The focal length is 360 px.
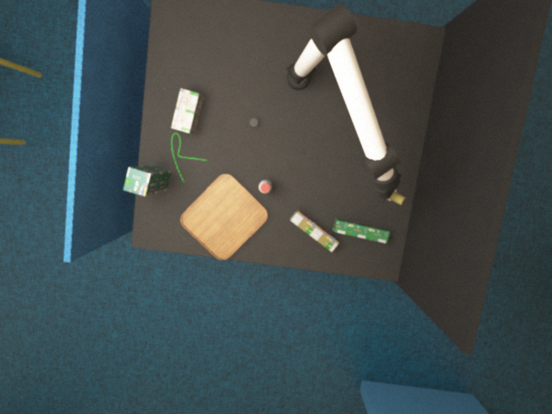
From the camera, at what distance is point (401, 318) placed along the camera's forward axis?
211.6cm

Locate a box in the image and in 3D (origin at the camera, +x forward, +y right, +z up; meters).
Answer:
(187, 111), at (1.182, -0.294, 0.317)

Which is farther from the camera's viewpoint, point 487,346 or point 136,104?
point 487,346

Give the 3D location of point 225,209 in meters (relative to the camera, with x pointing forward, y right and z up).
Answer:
(1.305, -0.185, -0.008)

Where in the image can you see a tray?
(224, 216)

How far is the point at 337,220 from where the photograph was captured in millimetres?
1277

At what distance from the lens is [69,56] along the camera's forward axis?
191.1 centimetres

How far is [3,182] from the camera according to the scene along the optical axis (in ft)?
6.57

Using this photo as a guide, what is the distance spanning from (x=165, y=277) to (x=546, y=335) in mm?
2298

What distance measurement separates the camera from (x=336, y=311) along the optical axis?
2.11 m

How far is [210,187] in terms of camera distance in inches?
50.95

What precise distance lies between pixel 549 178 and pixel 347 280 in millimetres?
1276

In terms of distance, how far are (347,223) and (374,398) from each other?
129.3 cm

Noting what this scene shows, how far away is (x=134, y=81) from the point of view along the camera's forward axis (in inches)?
55.72

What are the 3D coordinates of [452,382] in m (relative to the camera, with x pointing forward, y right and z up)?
(2.172, 1.077, -1.072)

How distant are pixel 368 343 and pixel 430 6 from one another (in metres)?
1.92

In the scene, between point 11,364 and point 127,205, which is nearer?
point 127,205

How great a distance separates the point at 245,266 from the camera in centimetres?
207.0

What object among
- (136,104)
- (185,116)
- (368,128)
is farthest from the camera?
(136,104)
